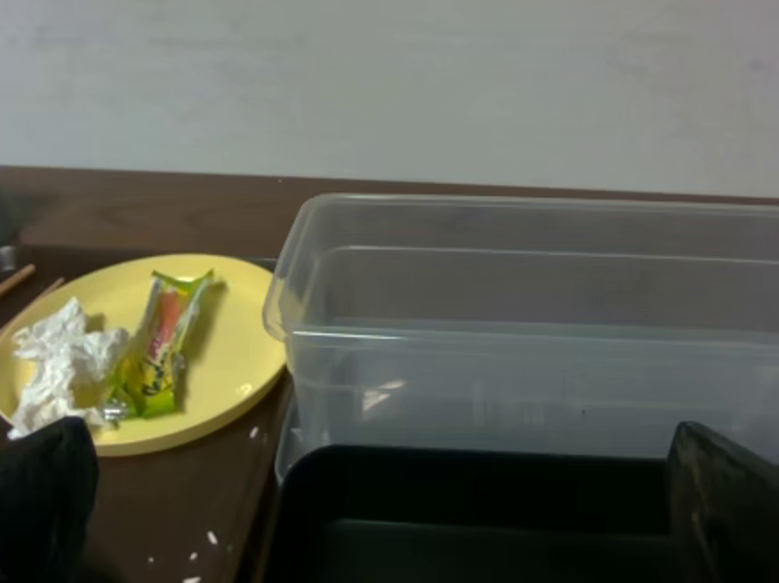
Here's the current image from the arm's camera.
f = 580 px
To drag the snack wrapper @ x=150, y=368 toward the middle of the image, which side of it do you hold, left or right? right
If this image were rotated 180 degrees, which side of the snack wrapper @ x=150, y=368 would the gripper be on, left or right? left
